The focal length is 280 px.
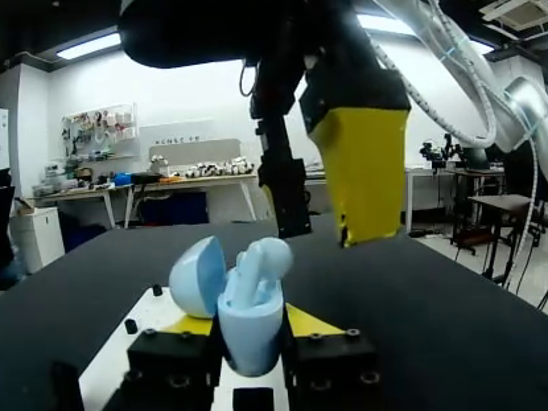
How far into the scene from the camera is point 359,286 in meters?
0.323

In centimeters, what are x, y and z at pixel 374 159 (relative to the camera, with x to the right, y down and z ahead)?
(2.7, -1.2, 7.0)

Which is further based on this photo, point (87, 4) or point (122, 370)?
point (87, 4)

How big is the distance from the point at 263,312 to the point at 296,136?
9.830ft

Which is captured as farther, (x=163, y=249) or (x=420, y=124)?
(x=420, y=124)

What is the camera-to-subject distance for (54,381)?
10.0 centimetres

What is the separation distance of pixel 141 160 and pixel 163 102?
72.7 cm

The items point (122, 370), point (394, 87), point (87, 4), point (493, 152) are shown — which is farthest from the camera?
point (493, 152)

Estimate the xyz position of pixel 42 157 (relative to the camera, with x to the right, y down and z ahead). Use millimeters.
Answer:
(-3040, -627, 2709)

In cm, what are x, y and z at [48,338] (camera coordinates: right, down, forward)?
(-23.2, 14.2, 19.3)

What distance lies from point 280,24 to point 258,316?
0.111 meters

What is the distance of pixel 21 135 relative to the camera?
7.472 ft

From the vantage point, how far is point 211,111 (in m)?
2.958

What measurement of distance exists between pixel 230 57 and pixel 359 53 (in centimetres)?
9.7

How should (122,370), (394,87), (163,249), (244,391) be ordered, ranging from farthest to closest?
(163,249), (122,370), (244,391), (394,87)

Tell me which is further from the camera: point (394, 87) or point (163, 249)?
point (163, 249)

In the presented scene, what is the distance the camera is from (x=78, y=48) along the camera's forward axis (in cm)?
227.3

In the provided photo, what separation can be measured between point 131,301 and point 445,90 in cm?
410.5

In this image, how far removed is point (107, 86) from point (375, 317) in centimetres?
372.0

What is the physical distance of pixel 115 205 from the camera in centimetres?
278.0

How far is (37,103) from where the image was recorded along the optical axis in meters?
2.537

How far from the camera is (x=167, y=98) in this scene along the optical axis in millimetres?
2900

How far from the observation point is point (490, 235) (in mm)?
2369
